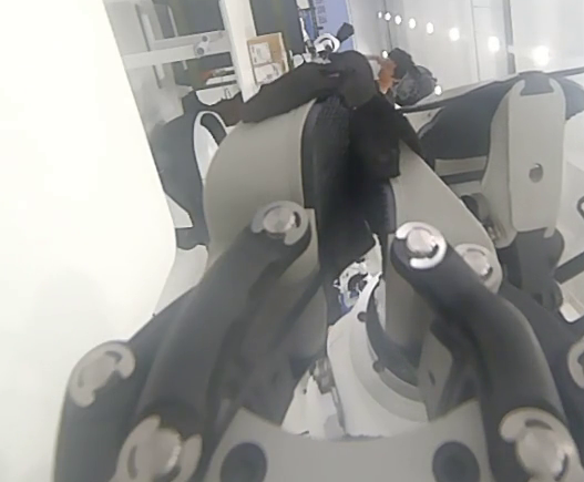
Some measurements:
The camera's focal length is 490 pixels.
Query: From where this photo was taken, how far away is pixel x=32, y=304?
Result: 46.2 centimetres.
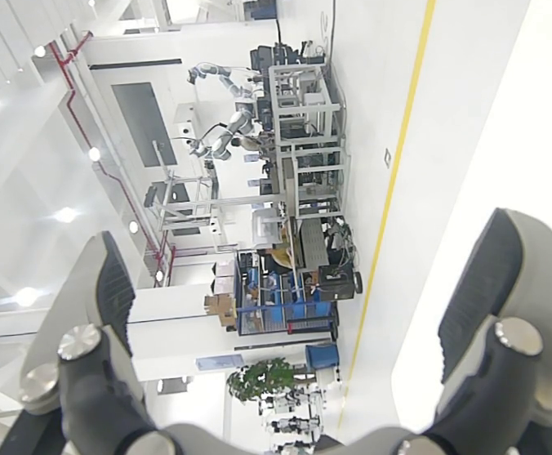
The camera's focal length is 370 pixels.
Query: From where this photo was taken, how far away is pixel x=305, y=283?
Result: 490.1 centimetres.
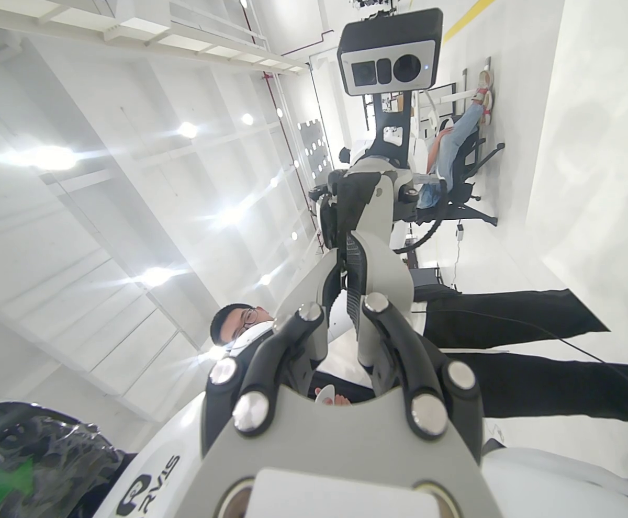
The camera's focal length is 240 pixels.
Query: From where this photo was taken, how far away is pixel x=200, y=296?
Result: 488.3 centimetres.
